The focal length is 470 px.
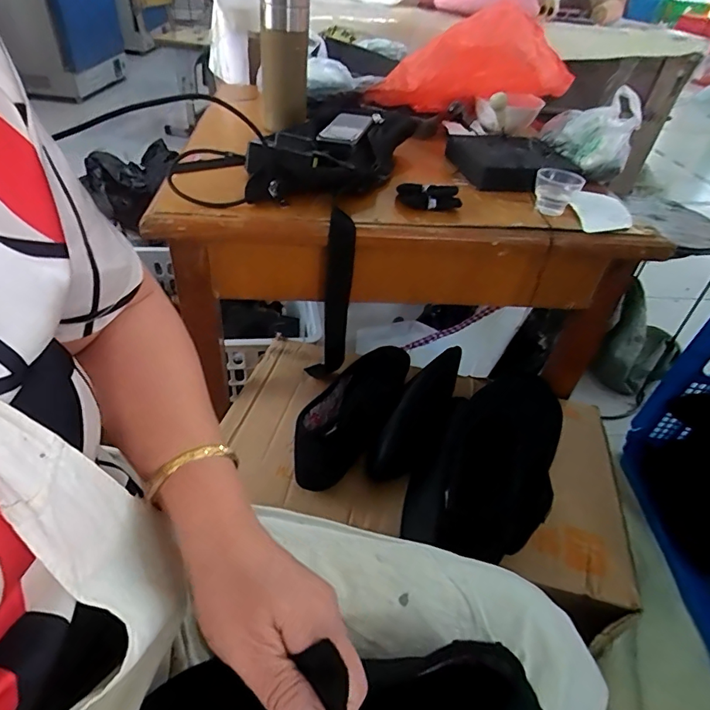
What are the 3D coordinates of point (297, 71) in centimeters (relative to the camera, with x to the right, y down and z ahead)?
(-8.6, -42.4, 69.7)

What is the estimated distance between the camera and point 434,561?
38.7 cm

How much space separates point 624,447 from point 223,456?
39.92 inches

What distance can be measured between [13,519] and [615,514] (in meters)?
0.651

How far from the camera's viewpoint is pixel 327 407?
653 mm

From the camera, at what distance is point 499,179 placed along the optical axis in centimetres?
62.1

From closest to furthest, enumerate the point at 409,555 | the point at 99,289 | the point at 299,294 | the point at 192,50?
the point at 99,289 < the point at 409,555 < the point at 299,294 < the point at 192,50

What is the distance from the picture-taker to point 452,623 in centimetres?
33.9

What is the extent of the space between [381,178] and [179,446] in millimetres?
443

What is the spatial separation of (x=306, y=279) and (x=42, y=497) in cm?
42.6

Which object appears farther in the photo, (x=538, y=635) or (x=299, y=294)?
(x=299, y=294)

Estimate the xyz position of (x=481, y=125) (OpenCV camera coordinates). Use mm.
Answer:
(221, -402, 815)

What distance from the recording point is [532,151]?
0.670 m

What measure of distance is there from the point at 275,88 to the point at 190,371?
56.6 cm

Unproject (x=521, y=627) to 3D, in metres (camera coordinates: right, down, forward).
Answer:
(0.121, 0.199, 0.340)

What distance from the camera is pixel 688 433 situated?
96.4 cm

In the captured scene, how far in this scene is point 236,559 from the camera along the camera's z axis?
247mm

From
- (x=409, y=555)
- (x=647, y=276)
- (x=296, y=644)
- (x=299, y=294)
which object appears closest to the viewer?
(x=296, y=644)

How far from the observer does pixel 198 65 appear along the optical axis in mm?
2127

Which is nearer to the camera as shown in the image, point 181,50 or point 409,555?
point 409,555

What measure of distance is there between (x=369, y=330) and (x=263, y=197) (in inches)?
28.99

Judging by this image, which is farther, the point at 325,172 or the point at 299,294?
the point at 299,294

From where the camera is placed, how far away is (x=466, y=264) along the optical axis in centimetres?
55.0
